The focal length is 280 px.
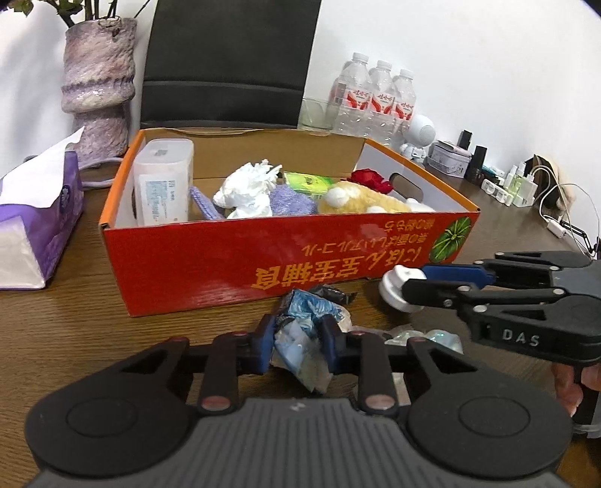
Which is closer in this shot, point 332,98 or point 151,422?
point 151,422

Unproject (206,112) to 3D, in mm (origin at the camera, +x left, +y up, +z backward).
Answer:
(139, 213, -371)

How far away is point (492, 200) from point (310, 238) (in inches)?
25.70

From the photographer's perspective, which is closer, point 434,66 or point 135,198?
point 135,198

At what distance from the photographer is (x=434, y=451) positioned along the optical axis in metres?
0.040

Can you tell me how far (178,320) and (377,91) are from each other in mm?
553

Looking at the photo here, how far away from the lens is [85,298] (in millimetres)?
160

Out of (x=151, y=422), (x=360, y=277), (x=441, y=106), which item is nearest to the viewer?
(x=151, y=422)

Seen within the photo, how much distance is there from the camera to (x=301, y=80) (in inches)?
15.01

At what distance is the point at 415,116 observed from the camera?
566 millimetres

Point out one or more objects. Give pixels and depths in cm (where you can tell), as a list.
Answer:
- dark wrapper (331, 295)
- crumpled blue-and-white plastic packet (312, 308): 16.2 cm
- red cardboard box (225, 263): 15.9 cm
- purple tissue pack (34, 225)
- pale packet (446, 340)
- mottled vase (100, 83): 27.1 cm

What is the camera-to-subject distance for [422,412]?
0.052 m

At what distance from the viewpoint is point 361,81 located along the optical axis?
1.550 feet

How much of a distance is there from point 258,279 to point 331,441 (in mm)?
137

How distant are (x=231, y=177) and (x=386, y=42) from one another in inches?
20.17

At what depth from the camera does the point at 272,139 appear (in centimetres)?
34.8

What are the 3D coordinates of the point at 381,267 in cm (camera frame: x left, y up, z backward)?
(-6.9, -1.2, -22.7)

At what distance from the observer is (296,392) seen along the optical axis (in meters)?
0.143
